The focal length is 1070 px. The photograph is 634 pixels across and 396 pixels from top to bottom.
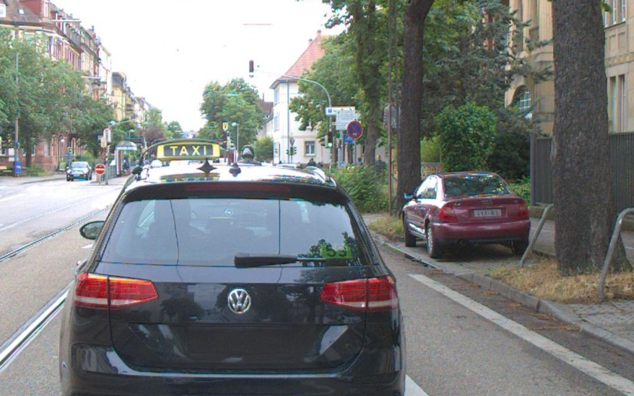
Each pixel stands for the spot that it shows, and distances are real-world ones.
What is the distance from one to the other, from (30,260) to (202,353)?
38.9 ft

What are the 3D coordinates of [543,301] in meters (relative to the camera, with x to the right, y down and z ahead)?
(2.52, 1.10, 12.32)

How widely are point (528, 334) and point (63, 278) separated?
6.34 metres

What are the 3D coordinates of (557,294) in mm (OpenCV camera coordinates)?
(2670, 1016, 12254)

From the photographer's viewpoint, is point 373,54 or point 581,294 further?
point 373,54

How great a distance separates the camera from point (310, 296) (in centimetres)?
491

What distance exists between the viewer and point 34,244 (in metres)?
19.7

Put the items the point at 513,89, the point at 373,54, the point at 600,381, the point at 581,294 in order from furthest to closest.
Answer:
1. the point at 513,89
2. the point at 373,54
3. the point at 581,294
4. the point at 600,381

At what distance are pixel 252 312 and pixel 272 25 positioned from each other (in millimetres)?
54484

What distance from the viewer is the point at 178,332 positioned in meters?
4.88

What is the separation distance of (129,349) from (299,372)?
2.58 feet

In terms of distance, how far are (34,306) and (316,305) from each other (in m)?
6.90

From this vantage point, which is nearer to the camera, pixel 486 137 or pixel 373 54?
pixel 373 54

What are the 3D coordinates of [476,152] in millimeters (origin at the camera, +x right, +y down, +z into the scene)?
(5314, -1455, 36259)

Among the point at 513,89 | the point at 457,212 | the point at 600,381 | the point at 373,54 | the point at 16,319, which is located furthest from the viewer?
the point at 513,89

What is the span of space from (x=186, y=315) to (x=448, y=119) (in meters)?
32.1

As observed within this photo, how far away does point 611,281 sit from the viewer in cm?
1256

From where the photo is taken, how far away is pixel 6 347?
8.78 m

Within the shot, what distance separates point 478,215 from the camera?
18.2 meters

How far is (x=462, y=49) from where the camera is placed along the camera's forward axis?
40.3 metres

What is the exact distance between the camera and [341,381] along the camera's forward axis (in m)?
4.93

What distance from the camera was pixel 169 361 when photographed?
15.8 ft

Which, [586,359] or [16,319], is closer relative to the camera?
[586,359]
